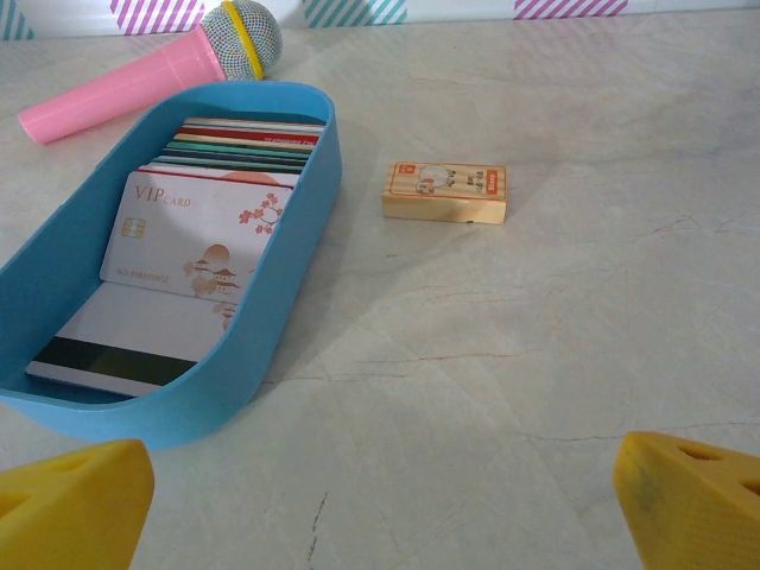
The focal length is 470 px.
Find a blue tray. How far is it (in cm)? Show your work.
Pixel: (51, 278)
Opposite edges: (59, 209), (293, 302)
Apparent span = √((293 − 59)² + (302 − 209)²) = 252 px
Physical span ≈ 10.8 cm
Depth = focal length × physical span / apparent span = 470 × 10.8 / 252 = 20.1 cm
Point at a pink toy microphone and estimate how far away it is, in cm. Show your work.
Pixel: (235, 44)
Opposite edges: (69, 135), (275, 21)
Apparent span = √((275 − 69)² + (135 − 21)²) = 235 px
Physical span ≈ 16.1 cm
Depth = focal length × physical span / apparent span = 470 × 16.1 / 235 = 32.2 cm
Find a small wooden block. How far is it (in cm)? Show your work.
Pixel: (423, 190)
Opposite edges: (385, 189), (506, 195)
Apparent span = √((506 − 385)² + (195 − 189)²) = 121 px
Physical span ≈ 6.0 cm
Depth = focal length × physical span / apparent span = 470 × 6.0 / 121 = 23.3 cm
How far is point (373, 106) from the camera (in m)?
0.314
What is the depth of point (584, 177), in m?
0.254
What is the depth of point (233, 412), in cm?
16.8
